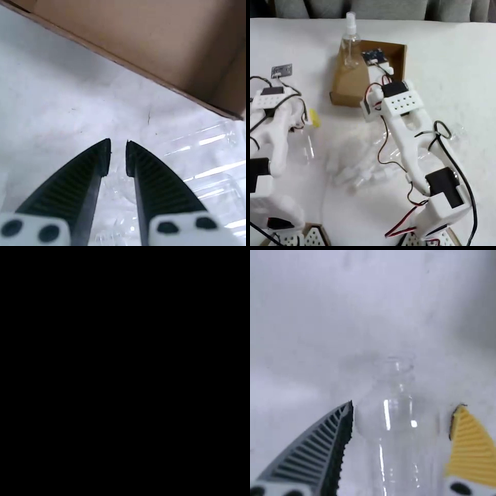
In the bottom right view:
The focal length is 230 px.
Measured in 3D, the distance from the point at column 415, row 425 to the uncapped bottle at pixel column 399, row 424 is 1.0 centimeters.
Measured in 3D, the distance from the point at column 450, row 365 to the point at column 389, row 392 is 3.8 centimeters.
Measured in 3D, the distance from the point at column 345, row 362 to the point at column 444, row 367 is 5.6 centimeters.
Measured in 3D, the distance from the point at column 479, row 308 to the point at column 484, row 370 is 3.5 centimeters.
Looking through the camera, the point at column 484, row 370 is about 13.1 centimeters away.
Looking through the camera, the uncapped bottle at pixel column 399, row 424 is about 13.6 centimeters away.
